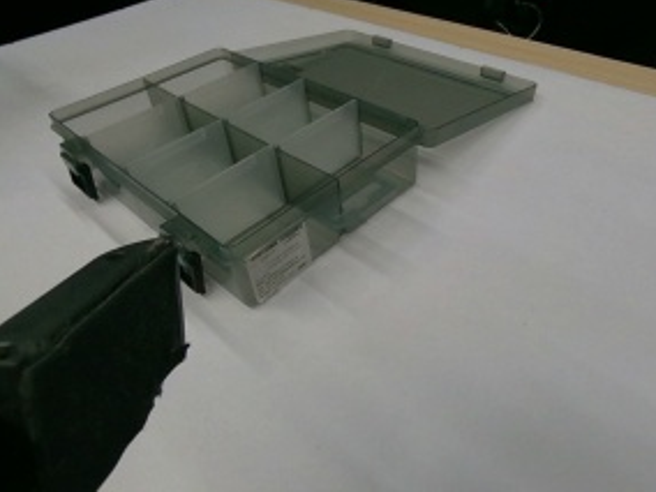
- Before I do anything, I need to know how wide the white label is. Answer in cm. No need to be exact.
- 3 centimetres
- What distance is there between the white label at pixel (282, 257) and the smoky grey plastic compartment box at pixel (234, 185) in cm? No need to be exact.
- 5 centimetres
